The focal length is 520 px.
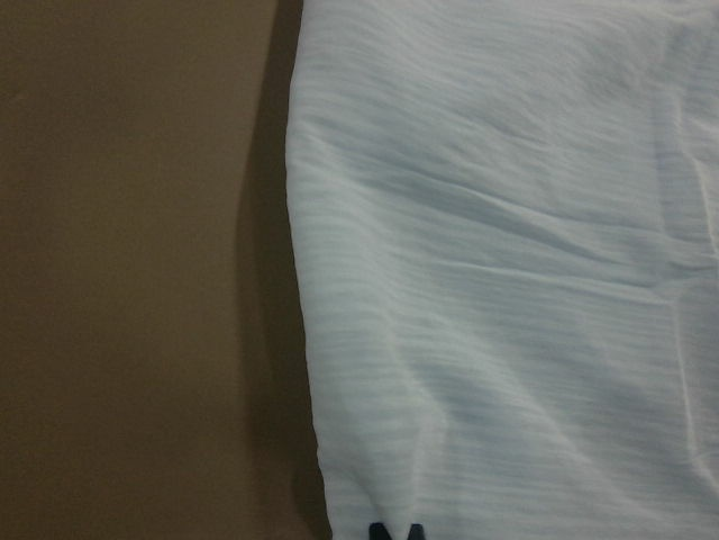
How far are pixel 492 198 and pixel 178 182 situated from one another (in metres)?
0.120

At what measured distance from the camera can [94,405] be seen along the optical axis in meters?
0.165

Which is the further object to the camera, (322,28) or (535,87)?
(535,87)

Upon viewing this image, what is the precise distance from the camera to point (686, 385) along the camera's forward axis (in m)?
0.217

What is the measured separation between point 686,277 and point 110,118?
241mm

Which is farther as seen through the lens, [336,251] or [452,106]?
[452,106]

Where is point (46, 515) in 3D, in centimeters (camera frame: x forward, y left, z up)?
(15.6, 9.4, -7.3)

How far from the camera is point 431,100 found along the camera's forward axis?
208mm

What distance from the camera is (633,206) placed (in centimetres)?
22.7

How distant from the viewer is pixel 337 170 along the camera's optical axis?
0.624ft

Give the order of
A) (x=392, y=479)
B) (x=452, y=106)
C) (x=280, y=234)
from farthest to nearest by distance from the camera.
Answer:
(x=452, y=106) > (x=280, y=234) > (x=392, y=479)

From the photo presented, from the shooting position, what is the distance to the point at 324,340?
0.168 metres

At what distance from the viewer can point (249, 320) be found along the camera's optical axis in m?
0.182

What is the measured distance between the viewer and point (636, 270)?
222mm

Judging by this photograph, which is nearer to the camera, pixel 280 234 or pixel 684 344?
pixel 280 234

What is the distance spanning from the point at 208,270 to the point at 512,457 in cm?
12.9

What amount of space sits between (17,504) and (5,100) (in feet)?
0.429

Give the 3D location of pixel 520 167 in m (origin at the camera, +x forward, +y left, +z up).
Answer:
(0.216, -0.066, 0.044)

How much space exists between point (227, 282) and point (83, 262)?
0.153 feet

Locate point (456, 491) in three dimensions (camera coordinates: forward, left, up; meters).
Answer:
(0.182, -0.034, -0.076)

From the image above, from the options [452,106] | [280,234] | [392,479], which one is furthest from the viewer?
[452,106]

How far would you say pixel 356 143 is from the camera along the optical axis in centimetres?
19.4

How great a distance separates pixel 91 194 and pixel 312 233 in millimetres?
76
